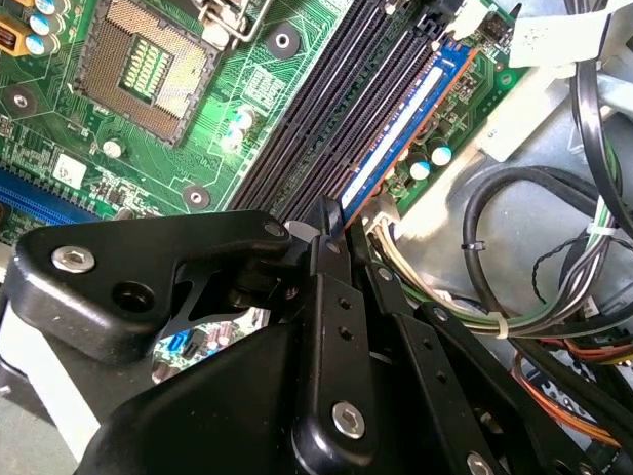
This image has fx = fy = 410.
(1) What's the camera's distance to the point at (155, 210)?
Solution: About 18.2 cm
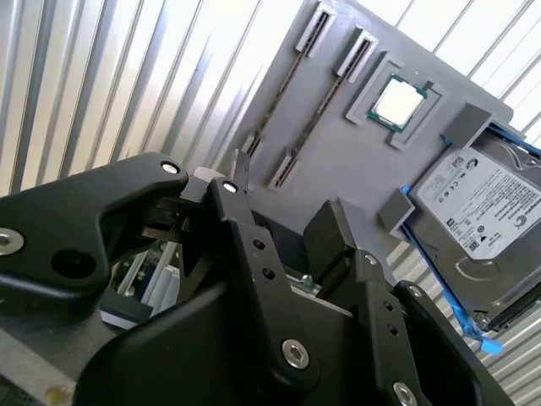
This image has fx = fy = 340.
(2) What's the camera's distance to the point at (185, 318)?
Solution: About 6.7 cm
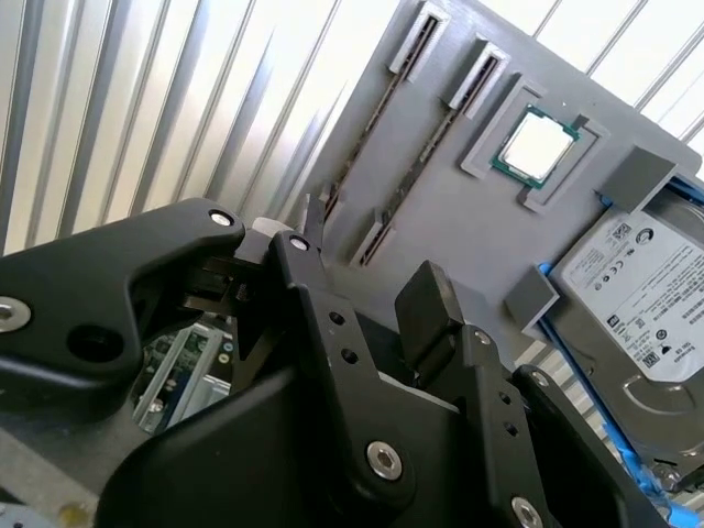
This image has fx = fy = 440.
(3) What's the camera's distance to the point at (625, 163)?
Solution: About 25.7 cm
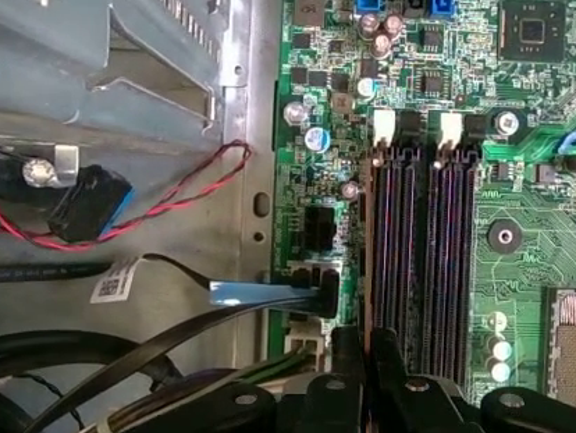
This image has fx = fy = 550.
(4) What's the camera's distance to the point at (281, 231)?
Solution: About 19.0 cm
